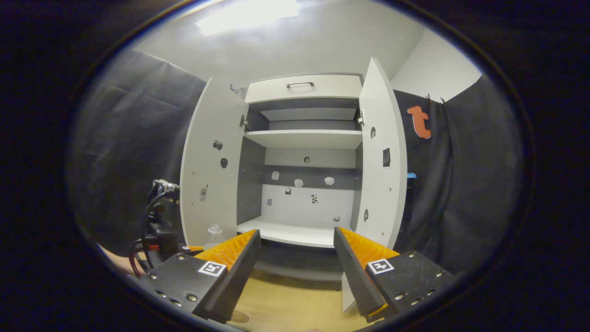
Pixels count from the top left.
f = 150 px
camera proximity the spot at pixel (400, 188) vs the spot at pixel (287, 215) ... the spot at pixel (400, 188)
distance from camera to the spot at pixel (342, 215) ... 702 mm
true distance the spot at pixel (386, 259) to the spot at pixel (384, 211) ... 209 mm
